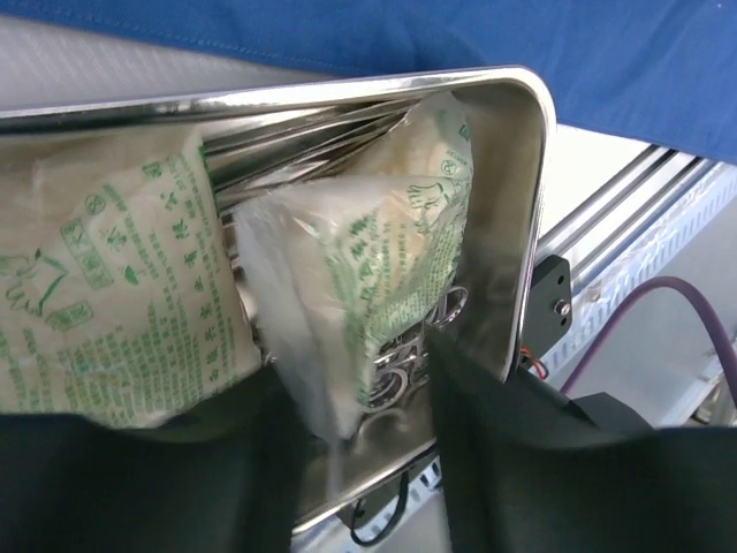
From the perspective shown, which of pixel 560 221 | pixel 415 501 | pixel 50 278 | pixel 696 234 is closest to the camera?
pixel 50 278

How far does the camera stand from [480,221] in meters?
0.204

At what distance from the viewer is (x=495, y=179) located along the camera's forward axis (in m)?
0.189

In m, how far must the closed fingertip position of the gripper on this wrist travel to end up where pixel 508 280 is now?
0.082

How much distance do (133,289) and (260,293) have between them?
0.029m

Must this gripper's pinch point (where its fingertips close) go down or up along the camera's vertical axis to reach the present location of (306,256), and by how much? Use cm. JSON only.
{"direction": "up", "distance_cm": 2.6}

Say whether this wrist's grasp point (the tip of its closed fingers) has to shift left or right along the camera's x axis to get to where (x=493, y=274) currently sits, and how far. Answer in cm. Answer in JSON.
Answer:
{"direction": "right", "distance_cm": 5.5}

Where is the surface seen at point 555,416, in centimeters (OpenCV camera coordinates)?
(3.2, 2.5, 8.1)

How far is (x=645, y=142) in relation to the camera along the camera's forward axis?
286 mm

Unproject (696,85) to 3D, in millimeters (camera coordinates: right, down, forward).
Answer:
(211, -128, 293)

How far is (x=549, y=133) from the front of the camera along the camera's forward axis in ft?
0.534

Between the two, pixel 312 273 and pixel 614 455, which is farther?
pixel 312 273

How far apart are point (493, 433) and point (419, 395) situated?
0.179 m

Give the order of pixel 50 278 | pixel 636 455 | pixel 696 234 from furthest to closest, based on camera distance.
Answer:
pixel 696 234 > pixel 50 278 > pixel 636 455

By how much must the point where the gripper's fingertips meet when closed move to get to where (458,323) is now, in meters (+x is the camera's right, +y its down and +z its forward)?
(0.044, 0.002, 0.085)

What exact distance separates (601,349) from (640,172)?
15.7 cm

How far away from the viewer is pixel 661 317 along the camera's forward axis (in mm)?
443

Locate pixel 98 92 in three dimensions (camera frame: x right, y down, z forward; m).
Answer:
(-0.073, -0.049, 0.117)

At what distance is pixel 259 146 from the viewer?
14.7 centimetres

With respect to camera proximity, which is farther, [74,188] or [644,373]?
[644,373]

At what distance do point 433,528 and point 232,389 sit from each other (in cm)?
30.2

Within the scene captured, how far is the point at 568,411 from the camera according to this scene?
196mm

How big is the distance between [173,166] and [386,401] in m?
0.166

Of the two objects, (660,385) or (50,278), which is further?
(660,385)

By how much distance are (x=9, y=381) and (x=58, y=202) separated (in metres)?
0.040

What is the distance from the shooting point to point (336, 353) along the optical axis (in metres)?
0.115

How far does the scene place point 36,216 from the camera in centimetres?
9.8
